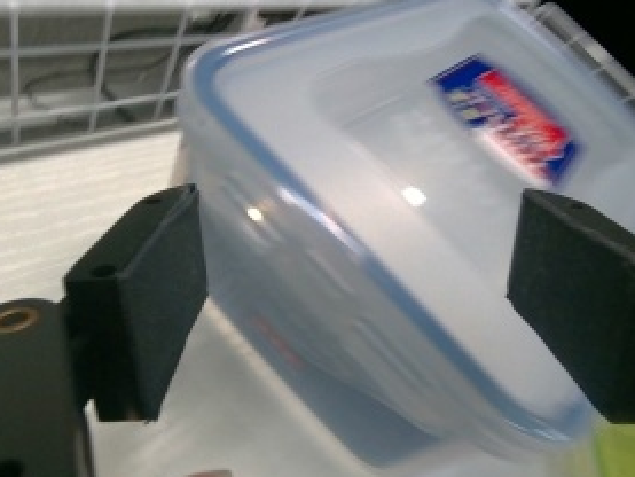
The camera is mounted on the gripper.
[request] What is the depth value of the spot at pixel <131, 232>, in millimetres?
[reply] 87 mm
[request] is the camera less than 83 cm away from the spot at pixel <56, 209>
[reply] yes
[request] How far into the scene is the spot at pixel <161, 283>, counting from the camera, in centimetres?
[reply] 8.8 cm
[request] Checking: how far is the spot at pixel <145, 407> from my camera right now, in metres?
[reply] 0.081 m
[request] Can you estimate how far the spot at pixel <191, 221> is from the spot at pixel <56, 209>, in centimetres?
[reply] 32.2 cm
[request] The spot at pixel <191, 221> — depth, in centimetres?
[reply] 10.4 cm
